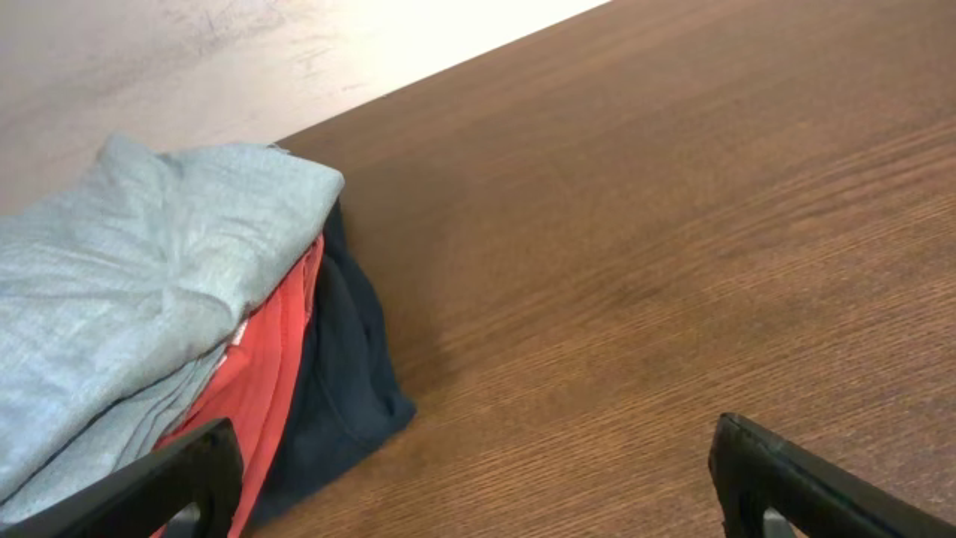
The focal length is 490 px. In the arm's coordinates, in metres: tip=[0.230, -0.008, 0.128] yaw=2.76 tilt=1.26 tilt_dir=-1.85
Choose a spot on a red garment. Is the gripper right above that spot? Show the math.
Red garment: pixel (247, 395)
Going straight down, the gripper lands: below the image
Gap right in the image ~ -0.128 m
Gap up in the image ~ 0.068 m
Image right, in the arm's axes = (cos(yaw), sin(yaw)) = (cos(2.76), sin(2.76)) = (-0.928, 0.372)
Image up, in the arm's axes = (-sin(yaw), cos(yaw)) = (-0.372, -0.928)
Move = gap right * image right + gap up * image up = -0.128 * (-0.928, 0.372) + 0.068 * (-0.372, -0.928) = (0.093, -0.111) m
Target = tip + move = (0.230, -0.008) + (0.093, -0.111) = (0.323, -0.119) m
Length of the move = sqrt(0.093**2 + (-0.111)**2) = 0.145 m
Lined up (within 0.02 m)? 0.145 >= 0.02, so no
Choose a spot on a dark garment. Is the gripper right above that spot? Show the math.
Dark garment: pixel (350, 411)
Going straight down, the gripper lands: below the image
Gap right in the image ~ -0.093 m
Gap up in the image ~ 0.071 m
Image right, in the arm's axes = (cos(yaw), sin(yaw)) = (cos(2.76), sin(2.76)) = (-0.928, 0.372)
Image up, in the arm's axes = (-sin(yaw), cos(yaw)) = (-0.372, -0.928)
Move = gap right * image right + gap up * image up = -0.093 * (-0.928, 0.372) + 0.071 * (-0.372, -0.928) = (0.060, -0.100) m
Target = tip + move = (0.230, -0.008) + (0.060, -0.100) = (0.290, -0.108) m
Length of the move = sqrt(0.060**2 + (-0.100)**2) = 0.117 m
Lined up (within 0.02 m)? 0.117 >= 0.02, so no
